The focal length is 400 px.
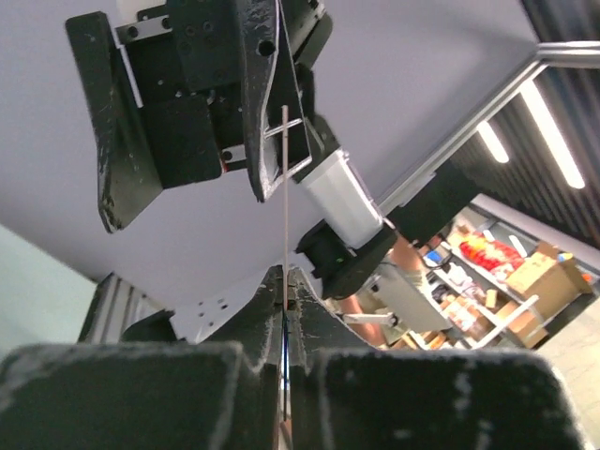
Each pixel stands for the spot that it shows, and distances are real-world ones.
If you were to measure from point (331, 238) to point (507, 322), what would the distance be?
388.6cm

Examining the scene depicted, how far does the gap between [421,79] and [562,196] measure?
3.87 m

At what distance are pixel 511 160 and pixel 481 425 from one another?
4.72 meters

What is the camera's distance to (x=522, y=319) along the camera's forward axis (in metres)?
3.77

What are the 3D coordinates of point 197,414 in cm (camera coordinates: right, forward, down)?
(-0.8, 3.1, 1.5)

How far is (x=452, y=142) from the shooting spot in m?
0.81

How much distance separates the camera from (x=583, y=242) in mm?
4147

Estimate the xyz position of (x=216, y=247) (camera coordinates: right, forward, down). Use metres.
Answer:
(-0.170, 0.811, 0.044)

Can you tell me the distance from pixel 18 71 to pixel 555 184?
4306 mm

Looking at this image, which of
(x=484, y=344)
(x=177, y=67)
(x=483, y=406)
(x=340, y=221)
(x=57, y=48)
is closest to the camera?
(x=483, y=406)

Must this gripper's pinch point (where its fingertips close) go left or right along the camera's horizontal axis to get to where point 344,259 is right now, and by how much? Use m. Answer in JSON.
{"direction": "right", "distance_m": 0.062}

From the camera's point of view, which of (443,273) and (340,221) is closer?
(340,221)

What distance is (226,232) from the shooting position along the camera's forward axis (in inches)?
31.67

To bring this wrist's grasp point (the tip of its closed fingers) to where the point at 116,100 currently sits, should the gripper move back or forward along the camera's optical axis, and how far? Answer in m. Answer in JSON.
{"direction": "forward", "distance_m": 0.049}

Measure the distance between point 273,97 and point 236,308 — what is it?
32.4 centimetres

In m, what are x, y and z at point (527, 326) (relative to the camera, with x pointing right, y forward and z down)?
(2.110, 3.761, 0.944)

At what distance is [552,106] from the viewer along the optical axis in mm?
3164

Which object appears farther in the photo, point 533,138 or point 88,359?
point 533,138

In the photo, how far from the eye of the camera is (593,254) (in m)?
4.00

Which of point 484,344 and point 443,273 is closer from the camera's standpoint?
point 484,344

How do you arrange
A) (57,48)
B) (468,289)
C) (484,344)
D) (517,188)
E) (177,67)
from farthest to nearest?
(517,188) → (468,289) → (484,344) → (57,48) → (177,67)

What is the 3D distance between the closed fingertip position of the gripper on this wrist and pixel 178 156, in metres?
0.12

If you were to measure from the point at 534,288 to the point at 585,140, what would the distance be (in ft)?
4.57

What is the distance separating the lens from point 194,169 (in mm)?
238

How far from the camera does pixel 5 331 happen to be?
0.49m

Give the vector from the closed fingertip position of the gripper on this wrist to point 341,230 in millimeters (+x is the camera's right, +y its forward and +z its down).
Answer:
(52, 313, -13)

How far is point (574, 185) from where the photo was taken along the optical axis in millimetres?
3493
